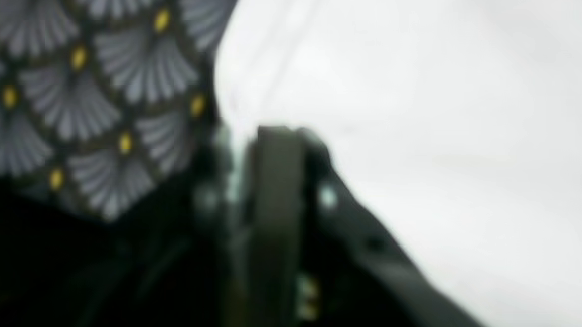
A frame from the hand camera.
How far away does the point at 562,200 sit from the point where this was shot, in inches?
6.2 in
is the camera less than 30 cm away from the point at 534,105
Yes
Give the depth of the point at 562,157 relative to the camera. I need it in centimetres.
15.8 cm
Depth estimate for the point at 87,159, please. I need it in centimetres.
16.7 cm
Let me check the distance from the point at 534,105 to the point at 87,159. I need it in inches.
5.2 in
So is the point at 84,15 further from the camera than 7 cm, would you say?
Yes
